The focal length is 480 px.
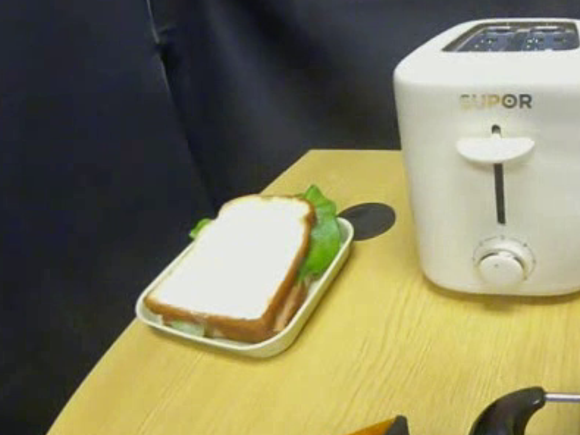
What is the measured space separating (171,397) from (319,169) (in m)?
0.314

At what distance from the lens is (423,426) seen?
0.672 feet

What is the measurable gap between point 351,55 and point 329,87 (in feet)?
0.179

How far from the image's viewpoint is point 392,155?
1.620ft

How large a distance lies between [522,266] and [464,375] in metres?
0.075

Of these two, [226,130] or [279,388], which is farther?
[226,130]

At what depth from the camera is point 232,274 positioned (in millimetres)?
304

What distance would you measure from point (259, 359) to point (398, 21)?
43.0 centimetres

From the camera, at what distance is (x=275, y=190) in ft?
1.609

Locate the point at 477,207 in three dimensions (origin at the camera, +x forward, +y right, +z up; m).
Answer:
(0.230, 0.098, 0.006)

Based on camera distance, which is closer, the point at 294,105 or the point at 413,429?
the point at 413,429

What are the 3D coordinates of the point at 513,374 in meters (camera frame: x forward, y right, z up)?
(0.211, 0.109, -0.094)

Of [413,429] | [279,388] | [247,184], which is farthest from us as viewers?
[247,184]

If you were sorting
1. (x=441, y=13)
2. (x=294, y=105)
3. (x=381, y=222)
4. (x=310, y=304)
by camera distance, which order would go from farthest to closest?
(x=294, y=105) → (x=441, y=13) → (x=381, y=222) → (x=310, y=304)

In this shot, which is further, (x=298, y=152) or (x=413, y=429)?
(x=298, y=152)

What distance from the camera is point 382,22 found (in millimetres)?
505

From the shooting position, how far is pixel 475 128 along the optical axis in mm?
207

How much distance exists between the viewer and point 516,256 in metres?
0.228

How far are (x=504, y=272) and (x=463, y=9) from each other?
37.7 centimetres

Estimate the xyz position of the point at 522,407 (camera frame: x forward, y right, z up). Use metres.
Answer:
(0.135, 0.073, -0.076)

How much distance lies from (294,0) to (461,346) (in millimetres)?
492

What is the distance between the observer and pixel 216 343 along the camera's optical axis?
28.2 centimetres

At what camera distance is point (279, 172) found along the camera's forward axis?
2.191ft
